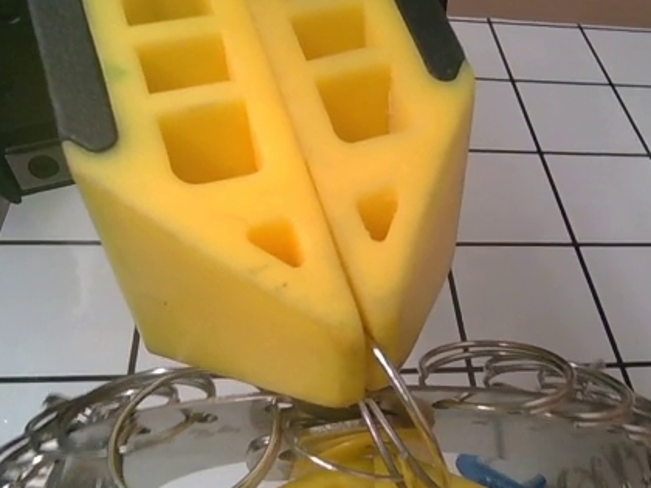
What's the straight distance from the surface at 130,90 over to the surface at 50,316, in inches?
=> 13.3 inches.
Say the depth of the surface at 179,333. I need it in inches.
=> 3.1 inches.
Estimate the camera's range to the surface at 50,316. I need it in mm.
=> 374 millimetres.
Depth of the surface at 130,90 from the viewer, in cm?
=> 7.2 centimetres.
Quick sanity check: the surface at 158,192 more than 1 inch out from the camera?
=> Yes.
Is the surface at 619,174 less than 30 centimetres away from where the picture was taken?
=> No.
